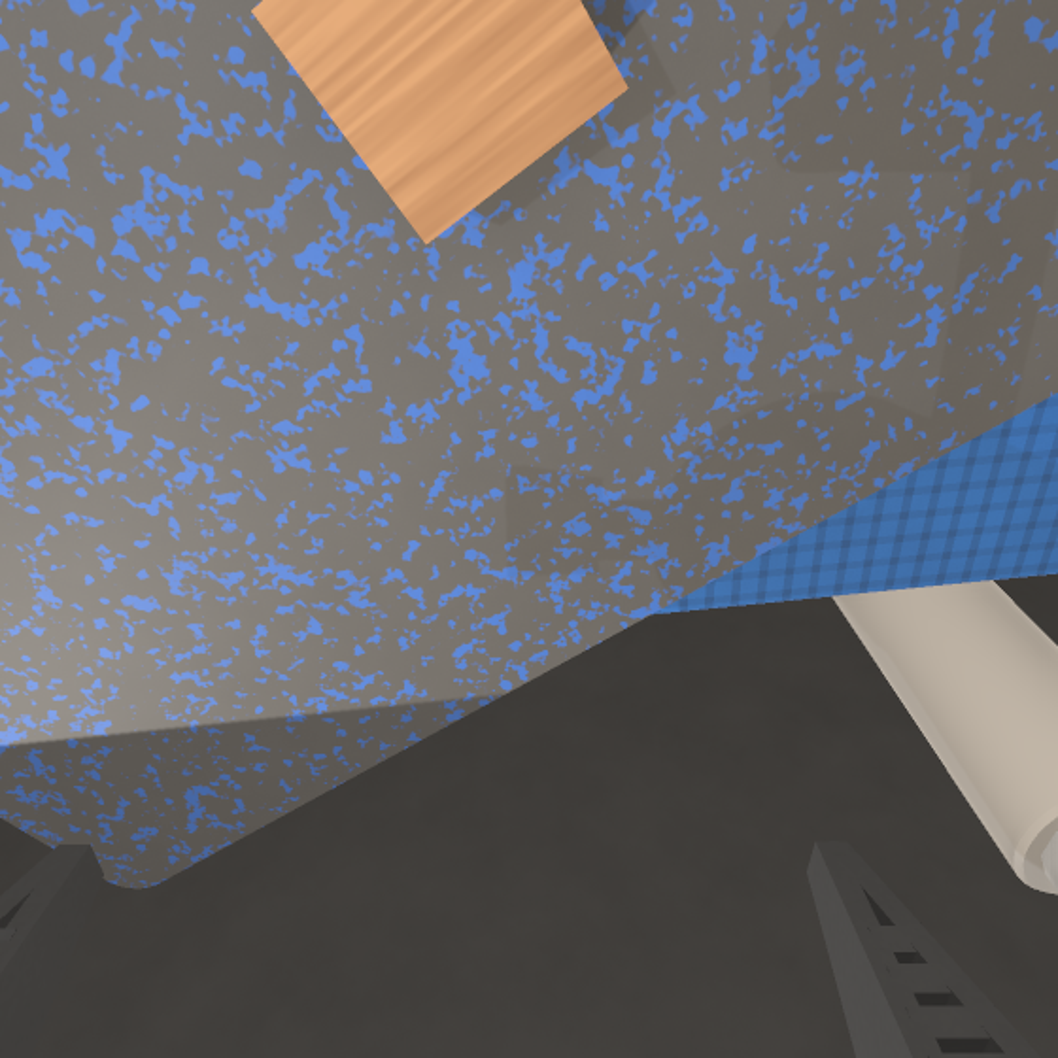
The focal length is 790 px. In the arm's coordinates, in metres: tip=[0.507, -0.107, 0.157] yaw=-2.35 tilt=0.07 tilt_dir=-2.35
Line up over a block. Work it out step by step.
Block: pixel (446, 89)
Where the gripper would land: (457, 356)
Gap right in the picture ≈ 0.003 m
Gap up in the picture ≈ 0.077 m
Picture right, in the arm's axes = (cos(yaw), sin(yaw)) = (cos(-2.35), sin(-2.35)) = (-0.703, -0.711)
Picture up, in the arm's axes = (-sin(yaw), cos(yaw)) = (0.711, -0.703)
Move = gap right · picture right + gap up · picture up = 0.003 · (-0.703, -0.711) + 0.077 · (0.711, -0.703) = (0.053, -0.056) m
Goal = tip + move = (0.507, -0.107) + (0.053, -0.056) = (0.560, -0.163) m
Length of the move = √(0.053² + (-0.056)²) = 0.077 m
Lined up to begin with (within 0.02 m)? 0.077 ≥ 0.02, so no
